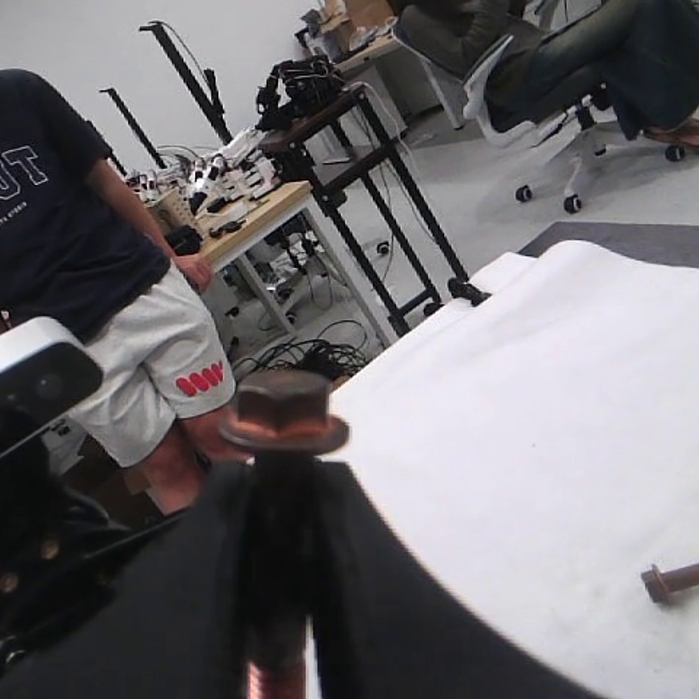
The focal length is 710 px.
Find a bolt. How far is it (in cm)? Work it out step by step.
Position in the image: (277, 415)
Opposite edges: (283, 452), (287, 372)
Span in the image = √((287 - 283)² + (452 - 372)²) = 80 px
Real span ≈ 1.3 cm
Distance from the camera = focal length · real span / span in the image = 710 · 1.3 / 80 = 11.5 cm
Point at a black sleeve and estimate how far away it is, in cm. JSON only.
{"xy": [73, 139], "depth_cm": 151.4}
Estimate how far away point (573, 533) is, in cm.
43.9
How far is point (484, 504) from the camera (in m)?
0.503
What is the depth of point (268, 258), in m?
3.142
